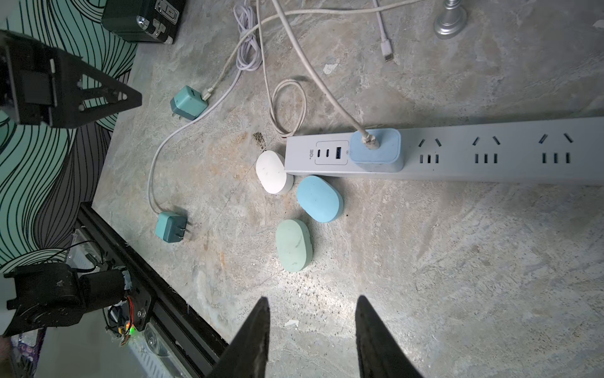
<question>For my depth test, please say which of the loose USB-C plug @ column 388, row 53 and point column 407, row 365 is the farther object. Answer in JSON.</question>
<answer>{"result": "loose USB-C plug @ column 388, row 53"}</answer>
<question>Which of the two, point column 200, row 67 or the blue adapter @ column 375, row 154, is further from the camera? Answer in JSON.</question>
<answer>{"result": "point column 200, row 67"}</answer>
<question>The white power strip @ column 457, row 157 to the loose USB-C plug @ column 388, row 53, how far? (in m) Answer in JSON.</question>
<answer>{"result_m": 0.146}</answer>
<question>Estimate the distance that separates the blue adapter @ column 375, row 154 and point column 165, row 152. (in m) Answer in JSON.</question>
<answer>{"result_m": 0.432}</answer>
<question>How far back from the lens is the white power strip @ column 457, row 157? (in m) Answer in JSON.</question>
<answer>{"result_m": 0.189}</answer>
<question>How much distance separates the camera from point column 358, row 114? (in m) Answer in JSON.</question>
<answer>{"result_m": 0.265}</answer>
